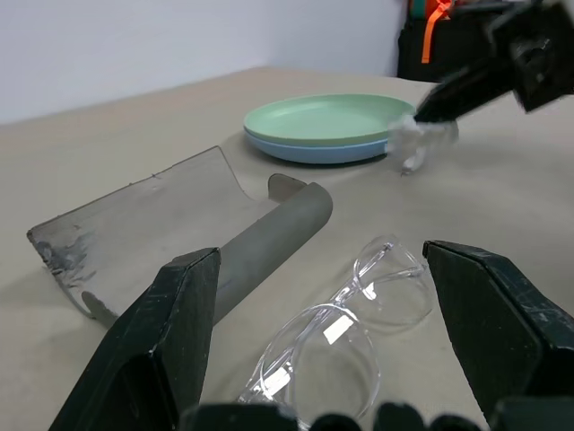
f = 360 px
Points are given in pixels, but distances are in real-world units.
how far point <392, 277> from point <265, 308>
Estimated: 7.5 cm.
Compute the depth of point <392, 277> in camera coordinates.
Estimated at 20.5 cm.
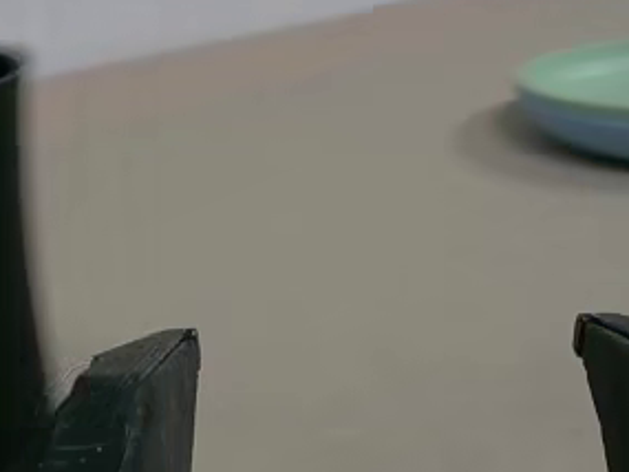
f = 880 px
how far point <608, 389> from point <142, 345>
Estimated: 5.1 cm.
Compute the depth of point <577, 111> in camera coordinates.
Estimated at 39.1 cm.
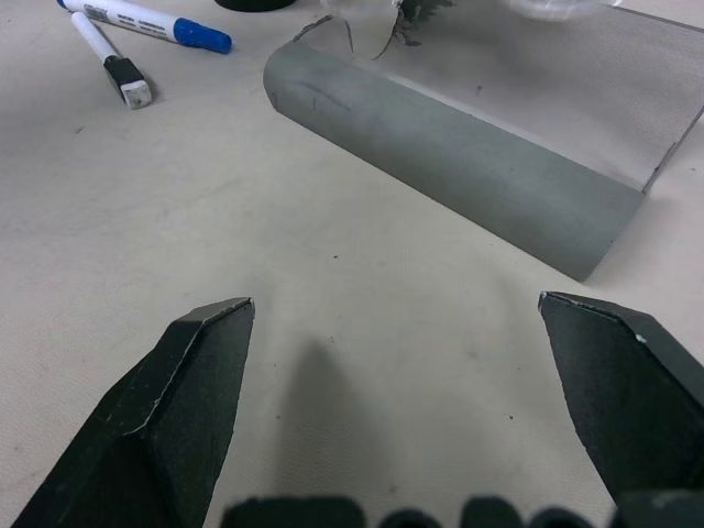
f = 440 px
how far point <187, 65> from point <264, 297>
Estimated: 15.0 cm.
Compute the depth of point <268, 197> in camera coordinates.
Estimated at 16.3 cm.
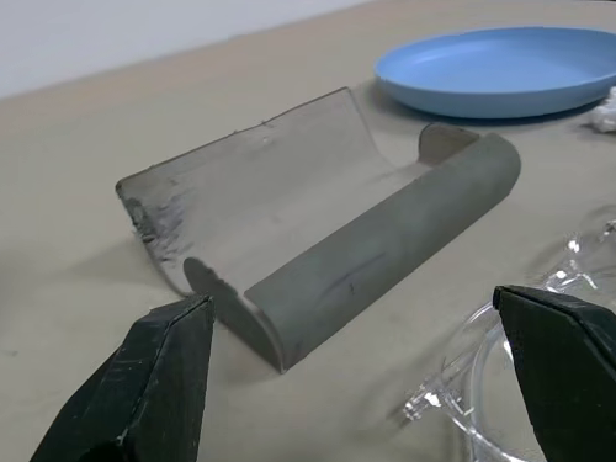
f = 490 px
how far point <212, 166> from point <396, 296>
Estimated: 10.5 cm.
Compute the depth of point <433, 435> in camera coordinates.
Estimated at 13.4 cm.
